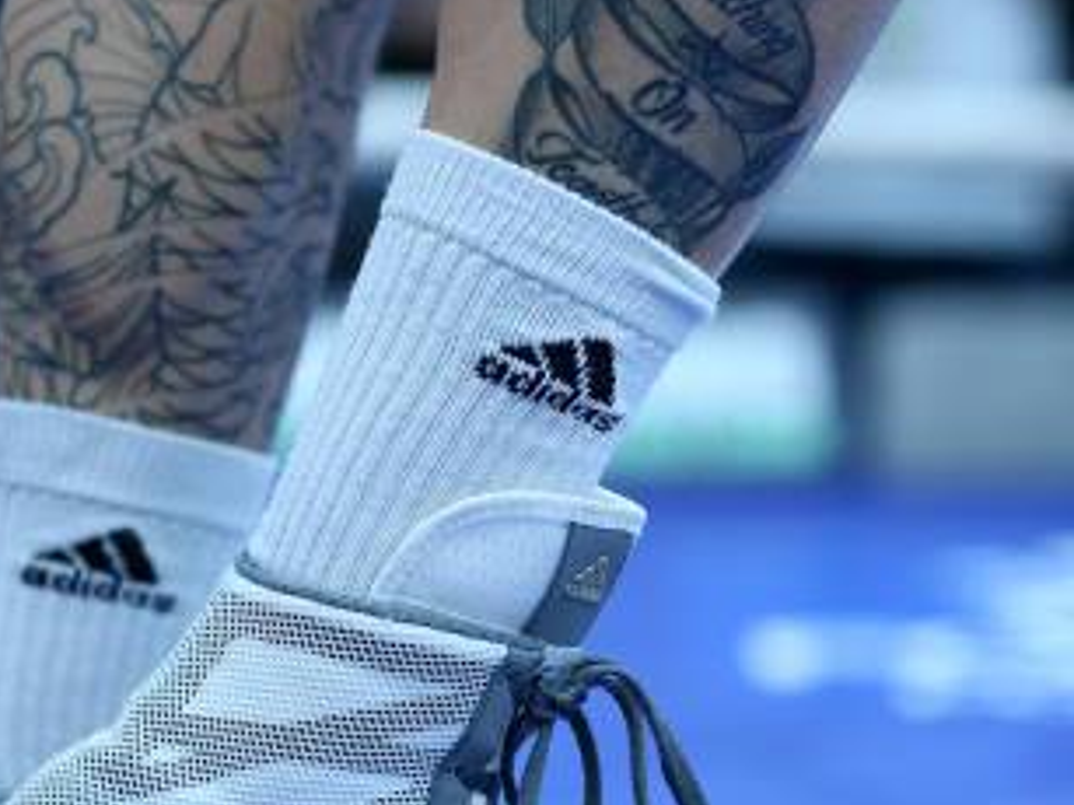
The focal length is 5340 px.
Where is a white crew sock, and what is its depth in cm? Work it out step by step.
Location: (474, 362)
Opposite edges: (271, 575), (613, 215)
Span in pixels = sqrt((613 - 271)^2 + (575 - 215)^2) = 497 px
Physical span: about 14.9 cm
Depth = focal length * physical span / span in pixels = 5340 * 14.9 / 497 = 160.1 cm
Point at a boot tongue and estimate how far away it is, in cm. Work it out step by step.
Location: (516, 565)
Opposite edges: (376, 582), (634, 540)
Span in pixels = sqrt((634 - 376)^2 + (582 - 540)^2) = 261 px
Physical span: about 7.9 cm
Depth = focal length * physical span / span in pixels = 5340 * 7.9 / 261 = 161.6 cm
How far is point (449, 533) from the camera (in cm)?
159.2
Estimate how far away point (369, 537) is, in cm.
160.1
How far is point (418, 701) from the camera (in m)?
1.601
